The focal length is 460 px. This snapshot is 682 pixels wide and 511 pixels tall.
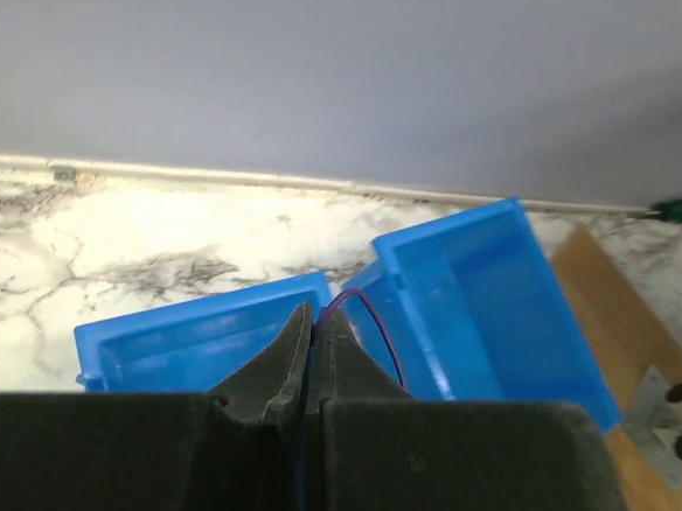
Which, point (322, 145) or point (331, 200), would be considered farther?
point (331, 200)

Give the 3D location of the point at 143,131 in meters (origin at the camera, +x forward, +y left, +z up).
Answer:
(0.363, 0.157, 0.099)

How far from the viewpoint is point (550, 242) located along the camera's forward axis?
557 millimetres

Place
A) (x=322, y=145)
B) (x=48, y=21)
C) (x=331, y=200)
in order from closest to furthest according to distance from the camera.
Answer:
1. (x=48, y=21)
2. (x=322, y=145)
3. (x=331, y=200)

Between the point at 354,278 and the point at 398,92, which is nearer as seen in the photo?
the point at 398,92

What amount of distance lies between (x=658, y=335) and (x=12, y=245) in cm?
68.2

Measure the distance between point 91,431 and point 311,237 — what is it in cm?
41.0

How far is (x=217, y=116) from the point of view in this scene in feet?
1.173

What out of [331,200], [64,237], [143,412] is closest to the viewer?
[143,412]

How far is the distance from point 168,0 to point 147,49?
4.2 cm

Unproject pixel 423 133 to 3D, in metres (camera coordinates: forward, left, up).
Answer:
(0.420, -0.075, 0.112)

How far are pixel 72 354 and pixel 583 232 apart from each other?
1.829ft

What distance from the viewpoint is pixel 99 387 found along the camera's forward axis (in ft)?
0.789

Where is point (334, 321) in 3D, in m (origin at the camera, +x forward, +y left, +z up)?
(0.125, 0.002, -0.018)

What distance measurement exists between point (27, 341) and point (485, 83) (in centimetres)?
39.7

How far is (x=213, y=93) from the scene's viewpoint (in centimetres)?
33.3

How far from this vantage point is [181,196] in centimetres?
40.7

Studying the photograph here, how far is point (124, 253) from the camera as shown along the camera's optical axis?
0.372m

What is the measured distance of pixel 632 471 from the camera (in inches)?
18.86

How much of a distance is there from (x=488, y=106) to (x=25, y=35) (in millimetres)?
335

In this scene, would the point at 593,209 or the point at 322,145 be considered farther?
the point at 593,209

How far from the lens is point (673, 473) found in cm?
49.4

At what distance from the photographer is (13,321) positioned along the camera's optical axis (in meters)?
0.329
